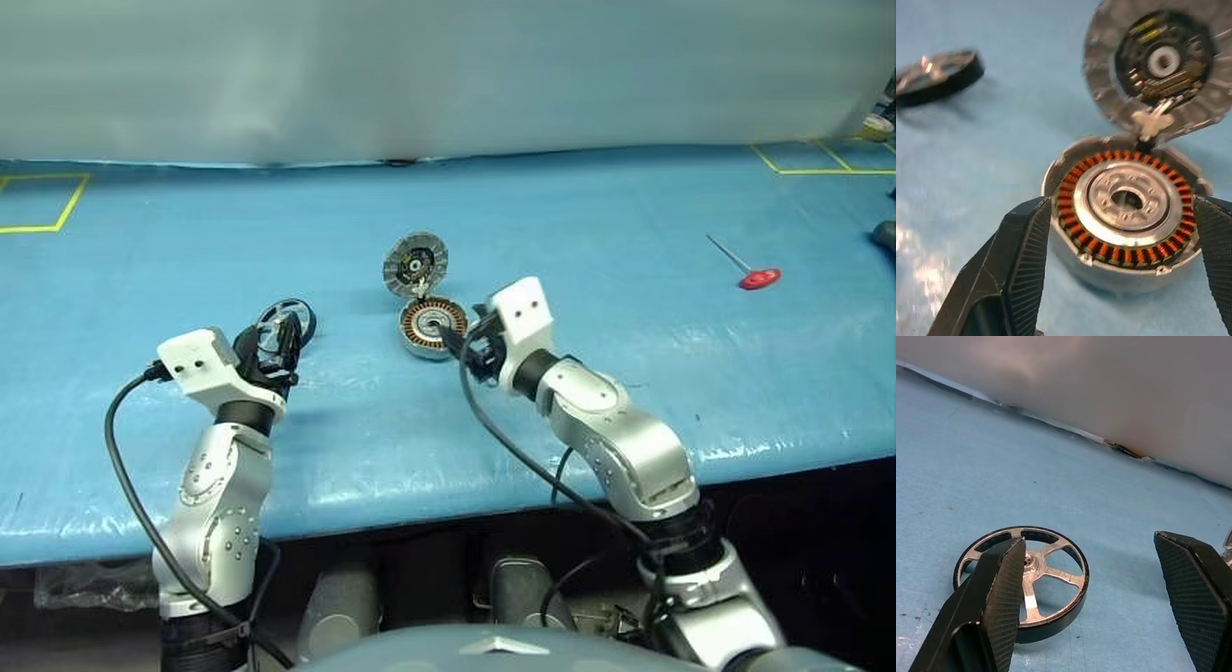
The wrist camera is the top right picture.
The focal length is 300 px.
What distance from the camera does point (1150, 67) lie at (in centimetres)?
16.3

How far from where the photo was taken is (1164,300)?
5.72 inches

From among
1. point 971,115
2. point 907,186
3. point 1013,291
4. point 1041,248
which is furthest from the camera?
point 971,115

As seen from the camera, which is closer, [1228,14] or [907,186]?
[1228,14]

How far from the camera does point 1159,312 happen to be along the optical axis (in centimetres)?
14.1

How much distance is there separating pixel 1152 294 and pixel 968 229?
109 mm

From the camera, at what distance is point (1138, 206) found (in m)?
0.15

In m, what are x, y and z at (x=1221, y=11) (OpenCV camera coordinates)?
(0.077, -0.077, 0.139)

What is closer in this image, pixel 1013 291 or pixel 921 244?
pixel 1013 291

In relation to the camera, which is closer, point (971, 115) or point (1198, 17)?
point (1198, 17)

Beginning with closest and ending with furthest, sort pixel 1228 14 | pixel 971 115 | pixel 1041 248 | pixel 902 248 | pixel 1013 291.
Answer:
pixel 1013 291
pixel 1041 248
pixel 1228 14
pixel 902 248
pixel 971 115

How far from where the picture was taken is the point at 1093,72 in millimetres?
172

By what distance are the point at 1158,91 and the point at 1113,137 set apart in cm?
3.8

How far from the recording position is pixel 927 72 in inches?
9.74

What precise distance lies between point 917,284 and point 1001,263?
114 mm

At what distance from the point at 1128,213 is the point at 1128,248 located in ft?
0.06

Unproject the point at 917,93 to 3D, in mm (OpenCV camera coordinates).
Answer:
(-109, -55, 229)

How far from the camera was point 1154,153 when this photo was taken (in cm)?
17.8

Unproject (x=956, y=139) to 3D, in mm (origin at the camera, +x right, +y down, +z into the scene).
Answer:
(-82, -22, 235)

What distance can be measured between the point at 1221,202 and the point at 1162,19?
107 mm

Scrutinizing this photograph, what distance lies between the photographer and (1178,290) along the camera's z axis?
14.8 centimetres

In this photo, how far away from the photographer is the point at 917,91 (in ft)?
0.75

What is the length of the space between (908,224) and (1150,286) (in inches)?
5.58
